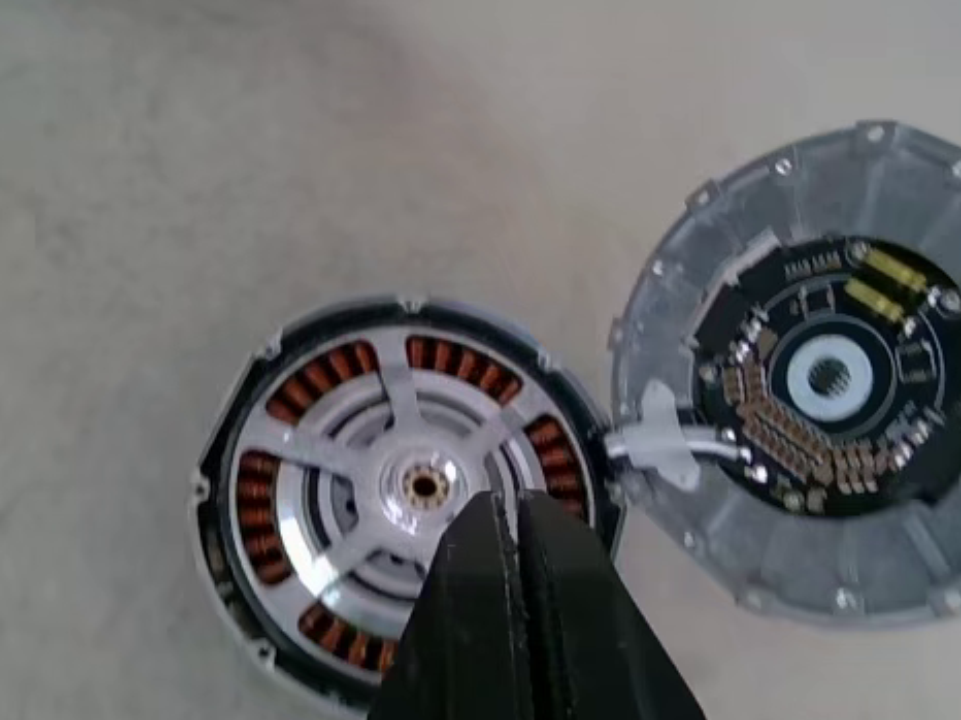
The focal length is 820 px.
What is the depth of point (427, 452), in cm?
15.7
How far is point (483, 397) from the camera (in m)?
0.163
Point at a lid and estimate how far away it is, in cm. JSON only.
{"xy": [858, 308], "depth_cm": 13.1}
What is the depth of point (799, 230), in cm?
12.7
